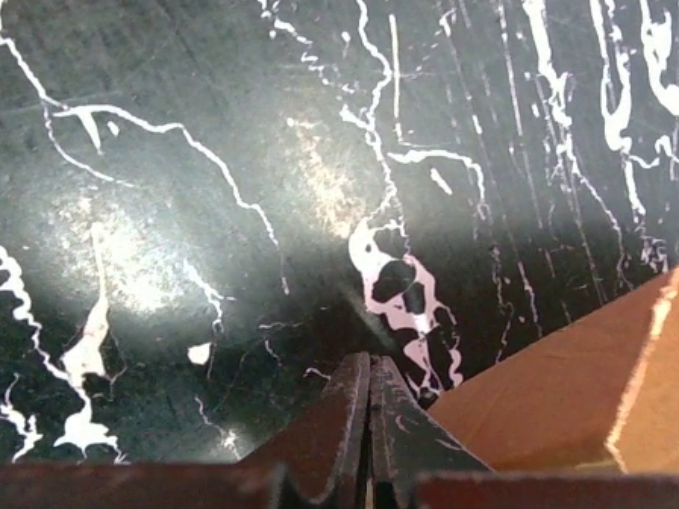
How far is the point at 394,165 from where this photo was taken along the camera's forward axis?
0.18m

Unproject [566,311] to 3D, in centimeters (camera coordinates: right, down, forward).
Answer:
(8.9, 2.2, 22.5)

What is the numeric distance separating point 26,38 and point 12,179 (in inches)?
1.12

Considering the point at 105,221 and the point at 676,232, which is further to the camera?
the point at 676,232

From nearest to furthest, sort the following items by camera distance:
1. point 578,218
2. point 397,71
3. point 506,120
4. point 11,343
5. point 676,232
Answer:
point 11,343, point 397,71, point 506,120, point 578,218, point 676,232

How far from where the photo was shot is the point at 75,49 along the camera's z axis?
0.13m

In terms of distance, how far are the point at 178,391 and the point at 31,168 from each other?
0.195 ft

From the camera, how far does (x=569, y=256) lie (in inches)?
8.84

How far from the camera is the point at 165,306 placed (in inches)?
5.60

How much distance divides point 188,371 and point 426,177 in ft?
0.30

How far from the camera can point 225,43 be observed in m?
0.15

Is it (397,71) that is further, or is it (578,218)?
(578,218)

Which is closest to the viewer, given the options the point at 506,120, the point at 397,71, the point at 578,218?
the point at 397,71

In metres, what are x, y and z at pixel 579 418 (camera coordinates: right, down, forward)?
(0.049, 0.033, 0.115)

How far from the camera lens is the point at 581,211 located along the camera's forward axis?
227 millimetres

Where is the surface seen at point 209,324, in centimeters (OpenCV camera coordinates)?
(-3.2, 1.8, 14.8)

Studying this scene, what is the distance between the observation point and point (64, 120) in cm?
12.9

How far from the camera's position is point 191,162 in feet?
0.47

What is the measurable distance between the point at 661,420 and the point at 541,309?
104 mm

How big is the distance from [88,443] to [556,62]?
19.4 centimetres

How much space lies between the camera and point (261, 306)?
0.16 meters

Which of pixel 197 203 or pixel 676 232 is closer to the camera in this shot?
pixel 197 203

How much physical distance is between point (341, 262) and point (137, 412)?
0.07 meters
